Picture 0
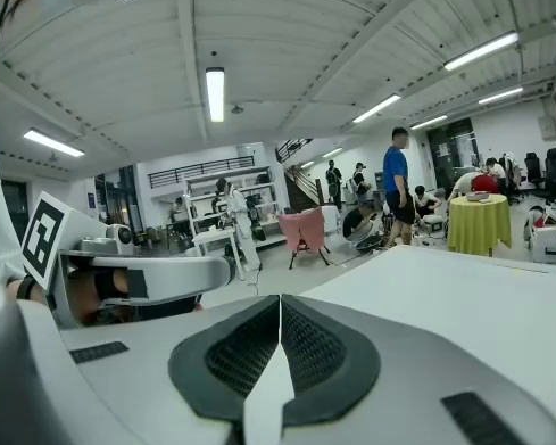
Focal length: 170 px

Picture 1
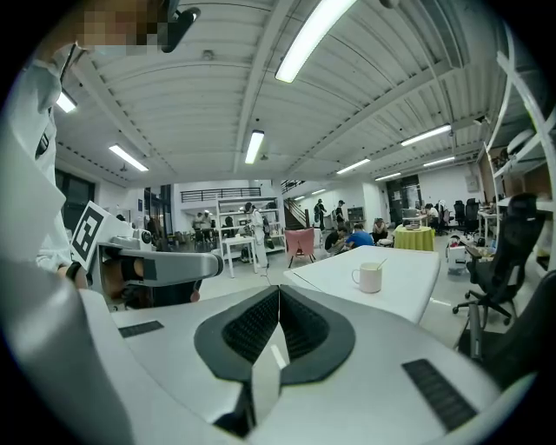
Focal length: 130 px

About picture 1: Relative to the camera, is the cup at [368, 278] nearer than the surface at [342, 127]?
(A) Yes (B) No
A
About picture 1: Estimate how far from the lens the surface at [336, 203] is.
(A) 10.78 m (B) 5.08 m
B
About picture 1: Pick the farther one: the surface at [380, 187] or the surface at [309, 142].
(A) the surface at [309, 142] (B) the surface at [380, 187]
B
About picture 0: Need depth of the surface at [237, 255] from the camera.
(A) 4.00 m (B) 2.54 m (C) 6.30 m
B
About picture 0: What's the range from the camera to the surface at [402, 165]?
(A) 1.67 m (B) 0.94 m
A
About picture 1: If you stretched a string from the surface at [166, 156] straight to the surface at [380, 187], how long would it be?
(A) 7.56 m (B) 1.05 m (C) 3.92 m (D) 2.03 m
A
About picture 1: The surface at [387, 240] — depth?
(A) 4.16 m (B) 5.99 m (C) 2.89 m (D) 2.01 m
C
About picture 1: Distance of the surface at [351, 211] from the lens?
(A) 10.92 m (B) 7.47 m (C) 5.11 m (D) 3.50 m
C
